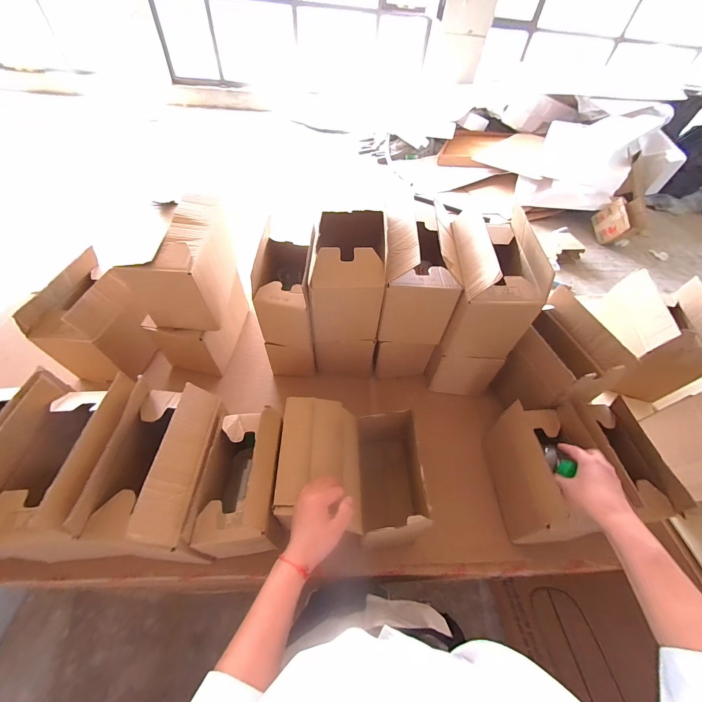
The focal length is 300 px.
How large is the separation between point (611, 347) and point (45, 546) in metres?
1.041

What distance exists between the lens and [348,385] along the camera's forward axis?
0.786 meters

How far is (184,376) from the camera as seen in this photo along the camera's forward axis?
2.649 feet

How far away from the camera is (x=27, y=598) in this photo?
42.06 inches

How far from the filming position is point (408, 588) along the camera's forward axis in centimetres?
118.8

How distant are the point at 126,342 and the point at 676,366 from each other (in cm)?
120.5

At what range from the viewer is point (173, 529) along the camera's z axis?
1.357 ft

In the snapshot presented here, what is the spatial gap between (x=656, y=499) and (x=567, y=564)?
0.182 meters

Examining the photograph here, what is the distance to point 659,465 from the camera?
49.2 centimetres

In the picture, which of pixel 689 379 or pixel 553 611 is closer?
pixel 689 379

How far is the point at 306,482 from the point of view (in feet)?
1.621

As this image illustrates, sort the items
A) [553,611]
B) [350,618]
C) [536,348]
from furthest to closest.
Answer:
[553,611]
[536,348]
[350,618]

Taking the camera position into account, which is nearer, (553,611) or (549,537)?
(549,537)

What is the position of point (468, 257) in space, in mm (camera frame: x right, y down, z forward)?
(209, -168, 540)

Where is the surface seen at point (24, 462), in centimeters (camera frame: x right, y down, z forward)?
(-50.0, 16.9, 47.1)

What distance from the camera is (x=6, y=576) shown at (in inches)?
20.16

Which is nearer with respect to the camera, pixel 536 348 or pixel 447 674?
pixel 447 674

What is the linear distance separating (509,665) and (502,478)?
12.39 inches

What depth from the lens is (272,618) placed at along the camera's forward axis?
0.357 metres

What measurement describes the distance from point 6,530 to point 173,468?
21.8 cm

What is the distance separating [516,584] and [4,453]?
1.382m

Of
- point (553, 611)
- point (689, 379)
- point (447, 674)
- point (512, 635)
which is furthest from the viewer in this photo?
point (512, 635)

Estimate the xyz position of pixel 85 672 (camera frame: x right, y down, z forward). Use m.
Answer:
(-0.844, 1.018, 0.980)
